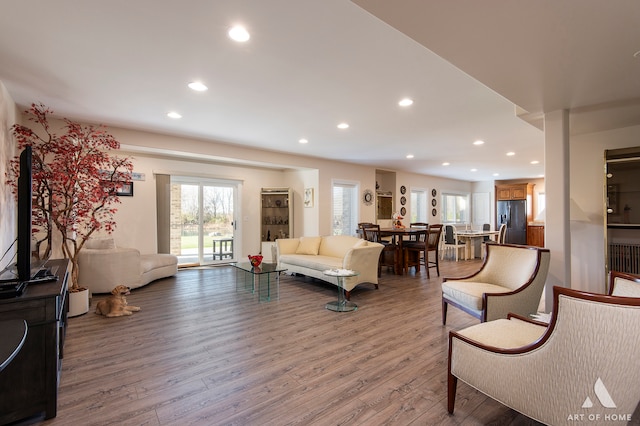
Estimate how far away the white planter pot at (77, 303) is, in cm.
360.0
